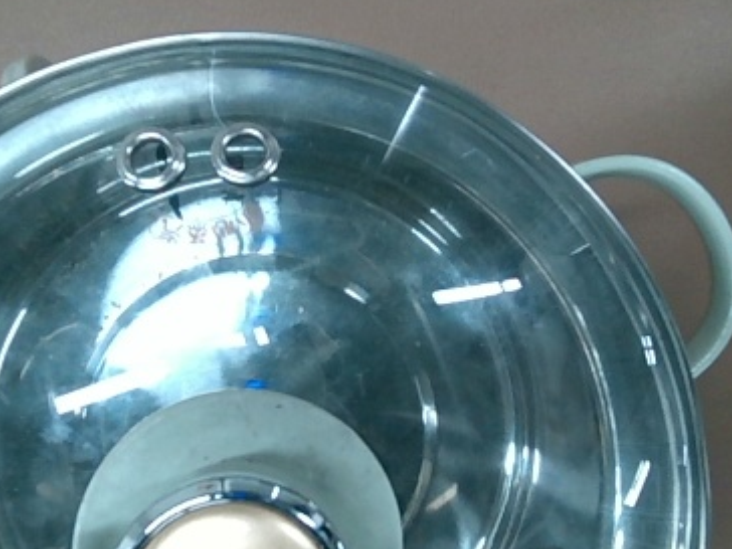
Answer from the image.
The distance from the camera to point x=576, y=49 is 34 cm.
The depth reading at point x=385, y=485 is 17 cm.
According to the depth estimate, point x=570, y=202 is 21 cm from the camera.
